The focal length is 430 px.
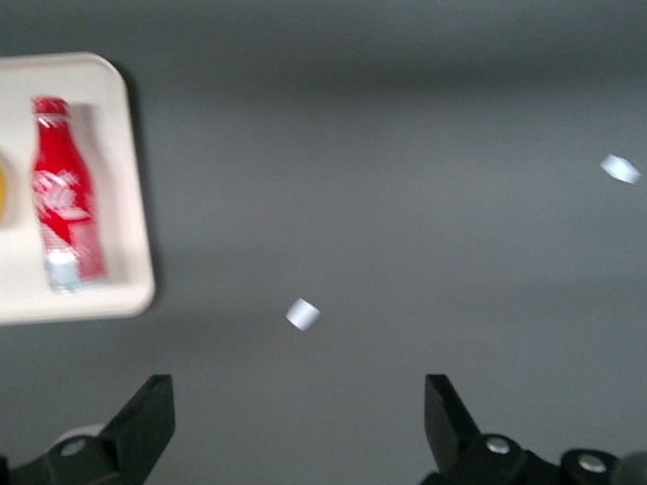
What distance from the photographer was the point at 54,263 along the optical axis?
40.9 centimetres

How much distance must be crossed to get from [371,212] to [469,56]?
190 mm

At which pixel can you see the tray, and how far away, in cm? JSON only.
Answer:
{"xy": [28, 297], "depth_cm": 46.8}

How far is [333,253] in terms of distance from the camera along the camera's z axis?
18.42 inches

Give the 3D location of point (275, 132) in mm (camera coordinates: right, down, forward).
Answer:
(-50, -115, 444)

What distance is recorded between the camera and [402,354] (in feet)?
1.610

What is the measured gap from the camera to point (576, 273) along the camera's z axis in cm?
48.0

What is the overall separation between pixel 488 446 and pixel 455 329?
1.352ft

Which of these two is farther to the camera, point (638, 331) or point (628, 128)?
point (638, 331)

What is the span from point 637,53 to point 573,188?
150 millimetres

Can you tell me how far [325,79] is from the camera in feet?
1.430

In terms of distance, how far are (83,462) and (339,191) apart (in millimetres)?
384

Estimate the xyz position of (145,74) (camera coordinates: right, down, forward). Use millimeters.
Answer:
(-181, -171, 430)

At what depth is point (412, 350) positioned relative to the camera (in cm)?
49.0

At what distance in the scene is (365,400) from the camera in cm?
50.0

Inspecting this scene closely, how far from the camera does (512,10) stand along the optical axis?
429 millimetres

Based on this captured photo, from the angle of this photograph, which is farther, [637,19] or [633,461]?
[637,19]

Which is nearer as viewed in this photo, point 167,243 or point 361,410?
point 167,243
